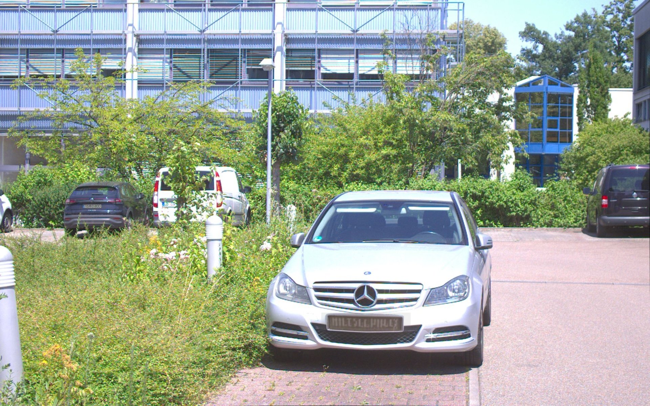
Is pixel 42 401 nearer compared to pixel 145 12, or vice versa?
pixel 42 401

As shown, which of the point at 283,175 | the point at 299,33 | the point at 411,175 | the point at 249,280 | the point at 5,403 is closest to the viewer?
the point at 5,403

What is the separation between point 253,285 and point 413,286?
255 centimetres

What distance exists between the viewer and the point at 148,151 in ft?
123

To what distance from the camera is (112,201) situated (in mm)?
30351

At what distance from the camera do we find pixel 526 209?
110 ft

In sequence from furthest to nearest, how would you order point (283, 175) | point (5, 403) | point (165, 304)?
point (283, 175) → point (165, 304) → point (5, 403)

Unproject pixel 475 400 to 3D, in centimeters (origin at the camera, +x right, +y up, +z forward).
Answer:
(109, -143, 830)

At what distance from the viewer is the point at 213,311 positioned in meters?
9.65

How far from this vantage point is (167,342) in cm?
775

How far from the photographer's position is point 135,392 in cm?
691

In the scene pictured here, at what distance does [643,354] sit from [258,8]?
37.1m

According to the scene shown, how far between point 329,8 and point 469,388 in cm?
3815

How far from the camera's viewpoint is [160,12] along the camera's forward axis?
153 feet

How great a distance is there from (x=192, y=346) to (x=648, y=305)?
26.7 ft

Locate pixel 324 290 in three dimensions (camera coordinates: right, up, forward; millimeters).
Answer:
(17, -721, 9187)

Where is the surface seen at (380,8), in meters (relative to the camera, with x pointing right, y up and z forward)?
(2.25, 7.41, 45.54)

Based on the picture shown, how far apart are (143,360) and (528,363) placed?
390 centimetres

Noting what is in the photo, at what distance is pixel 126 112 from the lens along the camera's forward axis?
120 ft

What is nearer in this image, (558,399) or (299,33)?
(558,399)

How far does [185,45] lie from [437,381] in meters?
38.9

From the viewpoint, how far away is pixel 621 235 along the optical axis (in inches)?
1185

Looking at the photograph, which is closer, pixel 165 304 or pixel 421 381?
pixel 421 381
